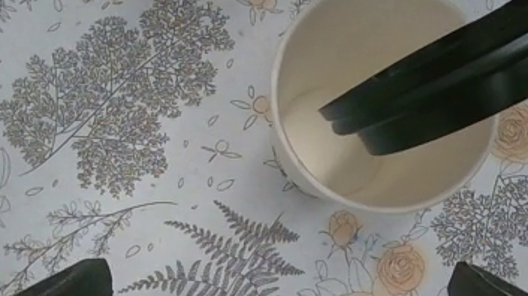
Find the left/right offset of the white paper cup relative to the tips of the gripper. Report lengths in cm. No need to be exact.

3 cm right

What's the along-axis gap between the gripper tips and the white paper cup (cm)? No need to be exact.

13 cm

